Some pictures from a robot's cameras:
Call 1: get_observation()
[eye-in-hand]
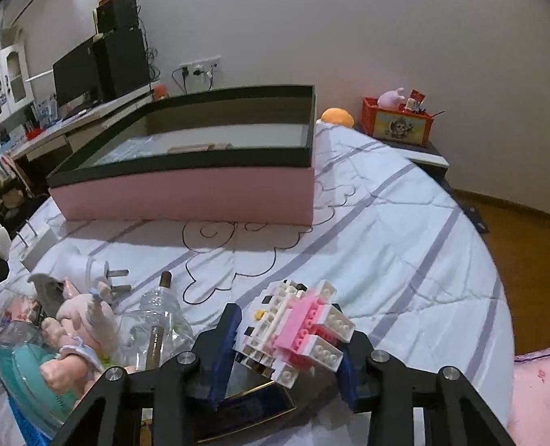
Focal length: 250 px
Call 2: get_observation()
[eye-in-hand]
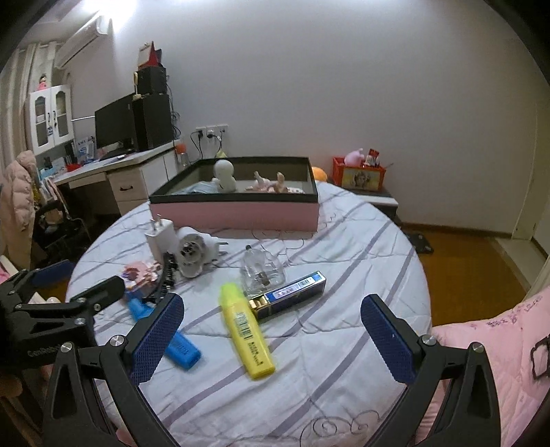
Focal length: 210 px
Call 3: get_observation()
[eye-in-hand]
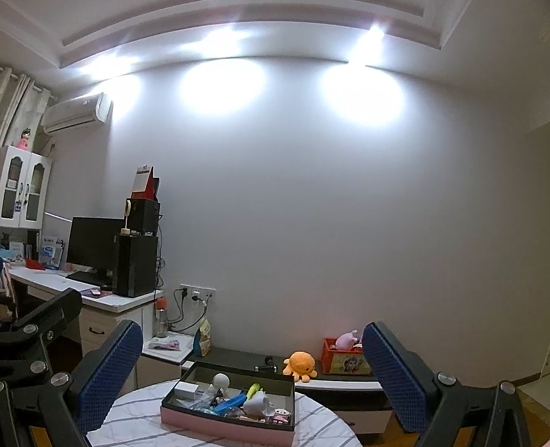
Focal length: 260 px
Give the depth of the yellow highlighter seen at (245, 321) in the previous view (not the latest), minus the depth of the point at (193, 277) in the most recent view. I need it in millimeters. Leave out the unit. -1458
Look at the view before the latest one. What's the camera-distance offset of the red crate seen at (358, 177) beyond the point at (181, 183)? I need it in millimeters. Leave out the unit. 789
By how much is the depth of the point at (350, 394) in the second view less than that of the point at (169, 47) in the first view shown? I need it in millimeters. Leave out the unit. 922
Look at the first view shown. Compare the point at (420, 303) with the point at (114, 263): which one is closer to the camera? point at (420, 303)
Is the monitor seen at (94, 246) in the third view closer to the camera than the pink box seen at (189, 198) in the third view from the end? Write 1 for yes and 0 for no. 0
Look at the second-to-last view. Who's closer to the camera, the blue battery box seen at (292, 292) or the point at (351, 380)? point at (351, 380)
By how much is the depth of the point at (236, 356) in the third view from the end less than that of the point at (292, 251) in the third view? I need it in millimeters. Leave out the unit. 1535
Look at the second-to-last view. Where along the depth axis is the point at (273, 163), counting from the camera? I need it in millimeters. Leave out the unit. 486
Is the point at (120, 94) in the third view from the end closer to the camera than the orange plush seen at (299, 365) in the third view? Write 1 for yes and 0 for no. 1
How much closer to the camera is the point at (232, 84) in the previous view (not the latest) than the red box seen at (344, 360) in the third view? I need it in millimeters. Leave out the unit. 183
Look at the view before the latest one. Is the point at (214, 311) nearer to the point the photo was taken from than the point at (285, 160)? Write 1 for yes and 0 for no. 1
